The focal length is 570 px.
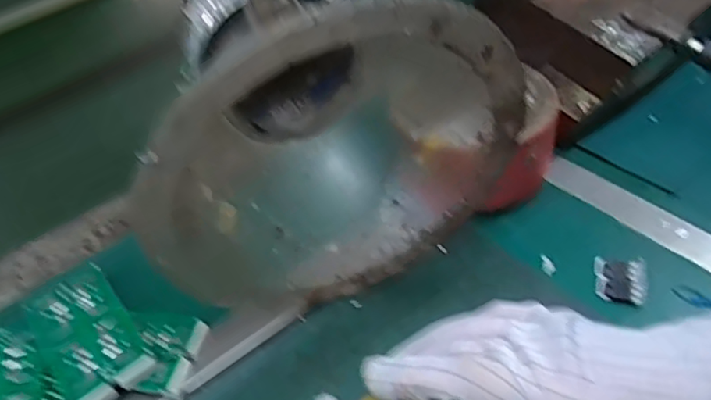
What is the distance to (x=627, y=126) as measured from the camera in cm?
48.1

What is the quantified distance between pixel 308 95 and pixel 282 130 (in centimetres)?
4.2

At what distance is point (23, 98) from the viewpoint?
2.612ft

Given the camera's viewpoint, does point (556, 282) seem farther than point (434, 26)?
Yes

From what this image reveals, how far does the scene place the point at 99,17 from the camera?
0.832m

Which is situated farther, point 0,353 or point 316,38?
point 0,353

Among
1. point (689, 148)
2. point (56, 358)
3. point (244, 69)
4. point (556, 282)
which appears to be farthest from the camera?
point (689, 148)

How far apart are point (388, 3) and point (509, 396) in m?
0.186

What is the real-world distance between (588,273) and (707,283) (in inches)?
2.68

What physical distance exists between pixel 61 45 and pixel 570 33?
2.300ft

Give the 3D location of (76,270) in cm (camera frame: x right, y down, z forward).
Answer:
(-20.0, 5.1, 40.1)

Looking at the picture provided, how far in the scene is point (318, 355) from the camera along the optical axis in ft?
1.217

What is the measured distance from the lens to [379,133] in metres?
0.389

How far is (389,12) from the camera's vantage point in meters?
0.240

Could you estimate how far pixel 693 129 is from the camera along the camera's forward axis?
0.486 m

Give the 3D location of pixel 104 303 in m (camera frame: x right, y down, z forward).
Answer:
(-0.172, 0.071, 0.382)

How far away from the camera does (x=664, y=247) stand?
39.3 centimetres

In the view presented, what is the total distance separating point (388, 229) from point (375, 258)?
0.021 meters

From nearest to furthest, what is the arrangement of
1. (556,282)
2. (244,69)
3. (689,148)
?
(244,69), (556,282), (689,148)

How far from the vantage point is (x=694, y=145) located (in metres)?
0.475

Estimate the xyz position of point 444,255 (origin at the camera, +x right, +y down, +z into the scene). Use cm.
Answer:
(6.4, 4.0, 41.6)

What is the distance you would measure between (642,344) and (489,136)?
133mm

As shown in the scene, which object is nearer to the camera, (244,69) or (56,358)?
(244,69)
